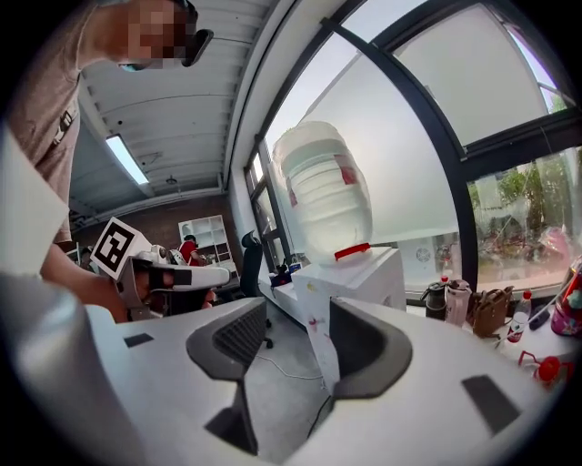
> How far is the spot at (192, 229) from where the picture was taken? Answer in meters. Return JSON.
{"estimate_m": 2.70}
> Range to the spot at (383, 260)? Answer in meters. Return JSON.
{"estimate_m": 0.34}
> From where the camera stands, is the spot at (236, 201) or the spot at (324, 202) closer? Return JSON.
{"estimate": "spot at (324, 202)"}
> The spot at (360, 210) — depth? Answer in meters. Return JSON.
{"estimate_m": 0.36}
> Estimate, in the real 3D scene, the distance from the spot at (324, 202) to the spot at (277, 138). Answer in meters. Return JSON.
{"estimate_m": 1.62}
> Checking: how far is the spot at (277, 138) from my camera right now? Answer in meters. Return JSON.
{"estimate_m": 1.53}
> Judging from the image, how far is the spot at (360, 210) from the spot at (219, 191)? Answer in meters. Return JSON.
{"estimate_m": 3.54}
